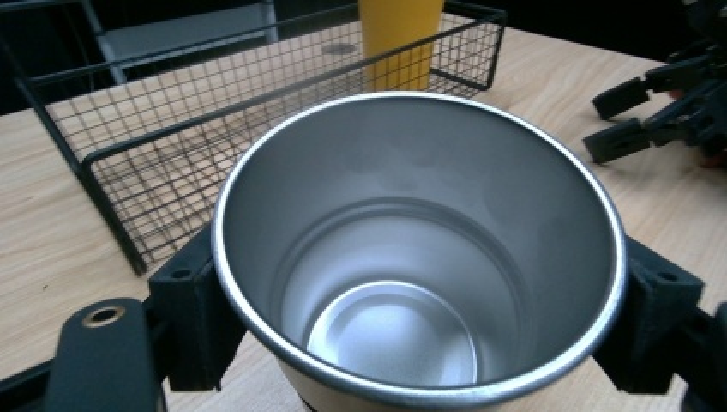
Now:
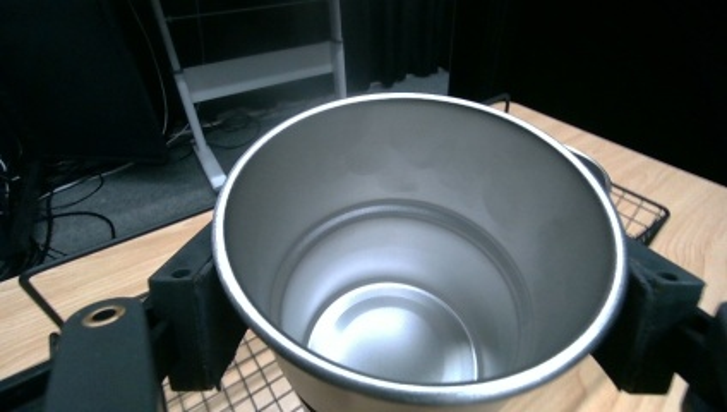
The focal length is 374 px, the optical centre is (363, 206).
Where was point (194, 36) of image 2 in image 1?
out of view
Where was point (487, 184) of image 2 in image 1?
moved
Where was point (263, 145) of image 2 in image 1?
on the gripper
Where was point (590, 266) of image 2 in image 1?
on the gripper
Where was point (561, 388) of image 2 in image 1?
hidden
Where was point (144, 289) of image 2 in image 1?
[91, 122]
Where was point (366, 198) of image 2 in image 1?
moved
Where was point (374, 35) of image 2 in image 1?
out of view
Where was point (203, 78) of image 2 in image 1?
[129, 40]
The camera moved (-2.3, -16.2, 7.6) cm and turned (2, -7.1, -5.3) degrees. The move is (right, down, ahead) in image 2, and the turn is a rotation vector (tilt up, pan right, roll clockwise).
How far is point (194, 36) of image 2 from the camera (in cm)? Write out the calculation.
Match in image 1: out of view, so can't triangulate
Depth by eye ≈ 165.7 cm
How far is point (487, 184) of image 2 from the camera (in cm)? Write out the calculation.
Match in image 1: it moved, so can't triangulate
Depth by eye ≈ 9.3 cm
